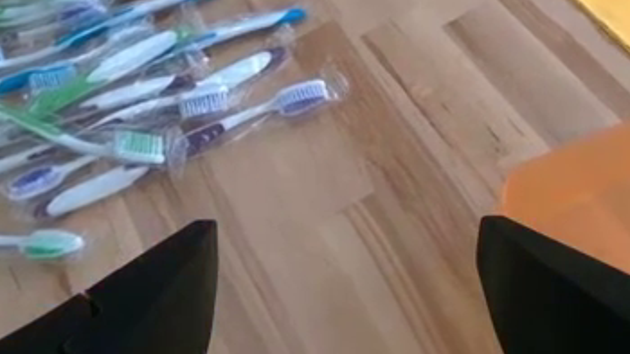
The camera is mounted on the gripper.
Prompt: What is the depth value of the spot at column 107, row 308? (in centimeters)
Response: Looks like 7.0 cm.

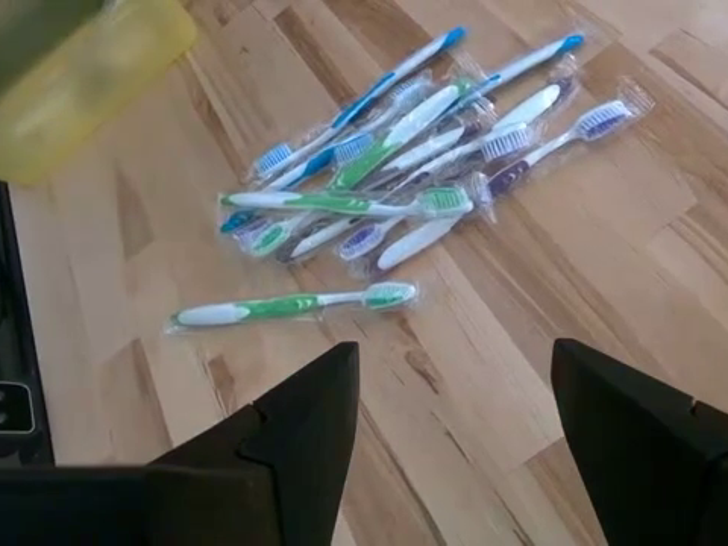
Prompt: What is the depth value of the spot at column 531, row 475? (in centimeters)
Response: Looks like 23.6 cm.

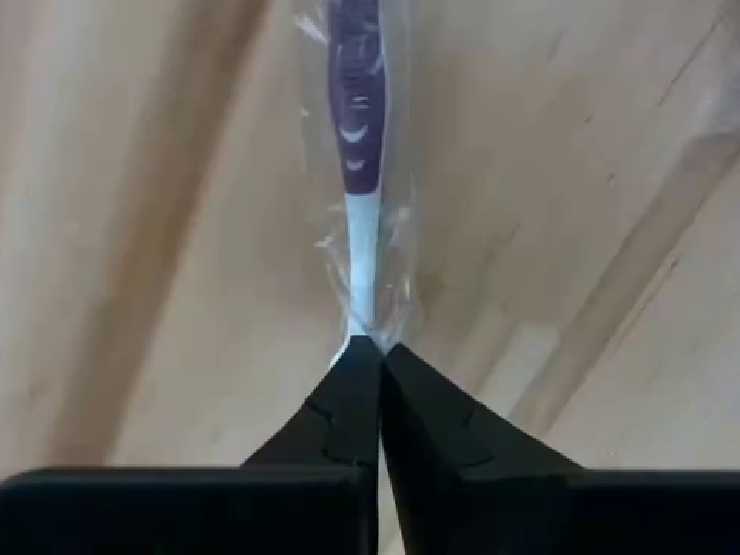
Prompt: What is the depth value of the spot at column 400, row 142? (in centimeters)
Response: Looks like 11.0 cm.

